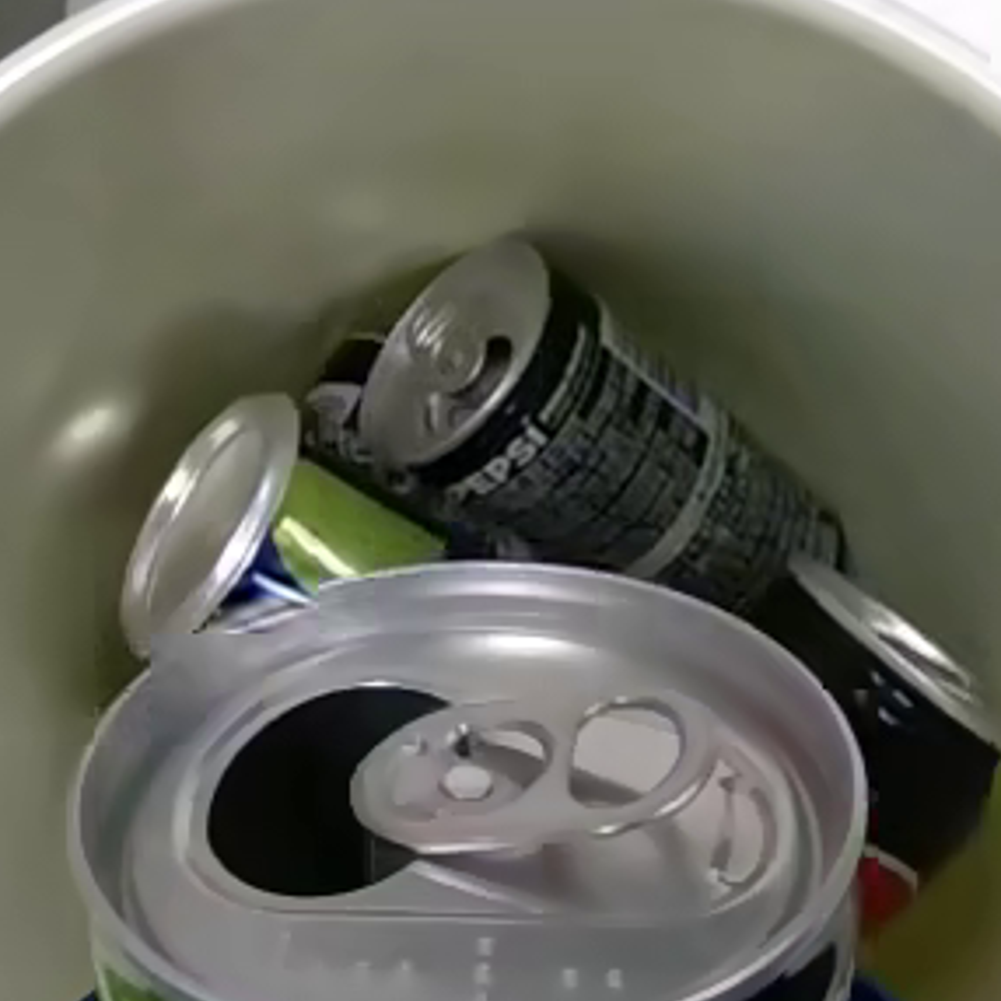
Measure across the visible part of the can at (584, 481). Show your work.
True size ≈ 4.2 cm
Edge pixels: (529, 546), (675, 376)
Size in the image = √((675 - 529)² + (546 - 376)²) = 224 px
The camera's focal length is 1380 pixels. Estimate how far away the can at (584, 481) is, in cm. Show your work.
Distance = focal length × true size / size in the image = 1380 × 4.2 / 224 = 25.9 cm
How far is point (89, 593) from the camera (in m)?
0.277
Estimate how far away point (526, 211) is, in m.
0.255
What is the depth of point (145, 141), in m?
0.195
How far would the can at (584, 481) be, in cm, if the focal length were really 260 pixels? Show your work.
Distance = focal length × true size / size in the image = 260 × 4.2 / 224 = 4.9 cm
